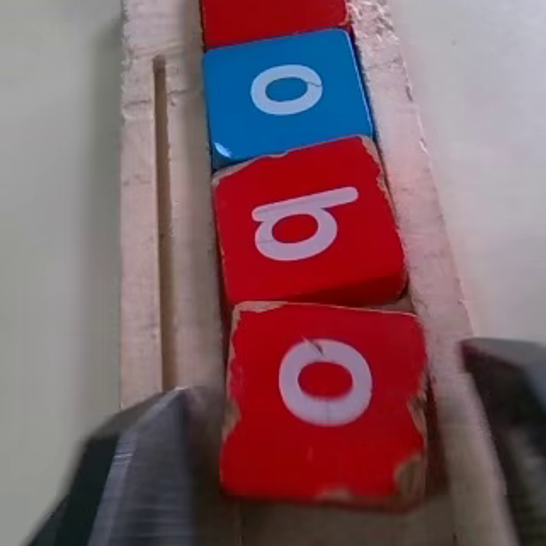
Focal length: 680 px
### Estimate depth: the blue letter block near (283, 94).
13.1 centimeters.

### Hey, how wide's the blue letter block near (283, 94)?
3.1 centimeters.

